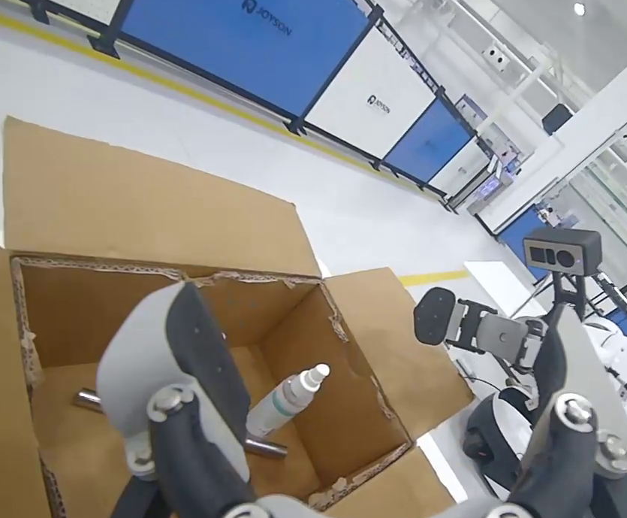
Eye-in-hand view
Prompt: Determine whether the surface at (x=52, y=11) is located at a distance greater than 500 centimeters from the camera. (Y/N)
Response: N

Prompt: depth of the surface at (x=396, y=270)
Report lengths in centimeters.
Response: around 278.6 centimeters

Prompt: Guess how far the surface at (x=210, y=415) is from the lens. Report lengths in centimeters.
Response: around 8.3 centimeters

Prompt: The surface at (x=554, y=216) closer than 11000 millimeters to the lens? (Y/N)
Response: Y

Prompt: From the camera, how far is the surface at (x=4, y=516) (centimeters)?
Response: around 16.1 centimeters

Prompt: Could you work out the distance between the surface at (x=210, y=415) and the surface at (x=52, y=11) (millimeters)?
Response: around 2558 millimeters

